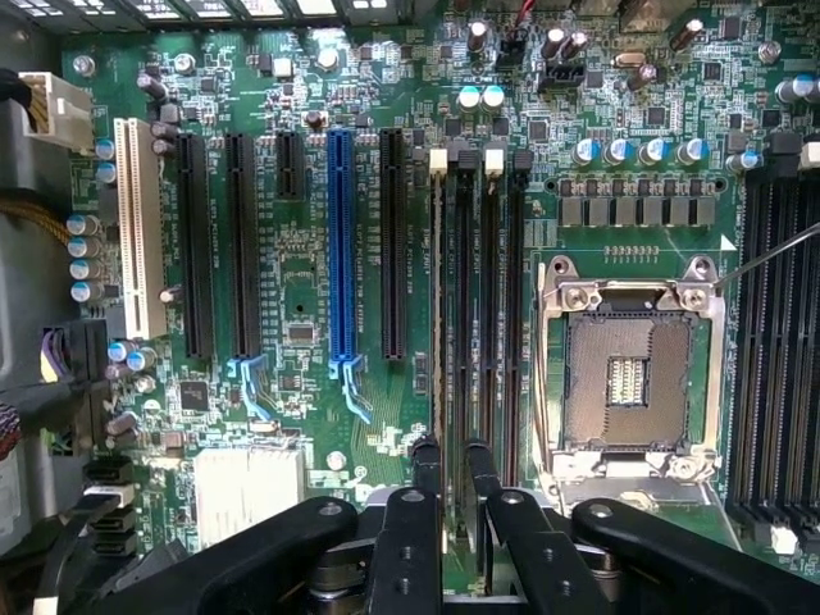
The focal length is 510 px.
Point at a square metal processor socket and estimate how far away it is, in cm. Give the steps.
Position in the image: (628, 379)
Edges: (628, 448), (632, 313)
Size in the image = √((632 - 628)² + (448 - 313)²) = 135 px
Real size ≈ 5.7 cm
Depth = focal length · real size / size in the image = 510 · 5.7 / 135 = 21.5 cm
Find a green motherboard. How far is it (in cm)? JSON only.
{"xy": [309, 270], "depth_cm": 20.9}
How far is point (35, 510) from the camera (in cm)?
20.7
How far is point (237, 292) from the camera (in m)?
0.207
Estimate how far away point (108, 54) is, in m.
0.203
